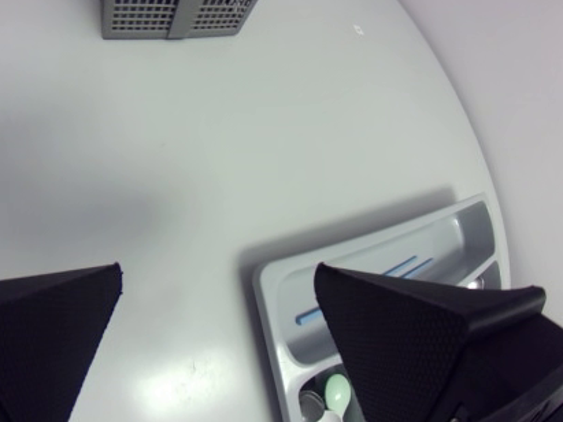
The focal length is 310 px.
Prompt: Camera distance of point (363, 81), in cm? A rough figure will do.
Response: 38 centimeters.

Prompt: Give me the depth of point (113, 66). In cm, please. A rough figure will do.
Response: 22 centimeters.

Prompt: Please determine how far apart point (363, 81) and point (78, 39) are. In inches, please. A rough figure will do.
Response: 14 inches.

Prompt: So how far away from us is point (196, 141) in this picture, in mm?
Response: 244 millimeters.

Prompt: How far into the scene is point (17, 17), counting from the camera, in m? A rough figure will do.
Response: 0.18 meters.

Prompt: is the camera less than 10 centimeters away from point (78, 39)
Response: Nope.

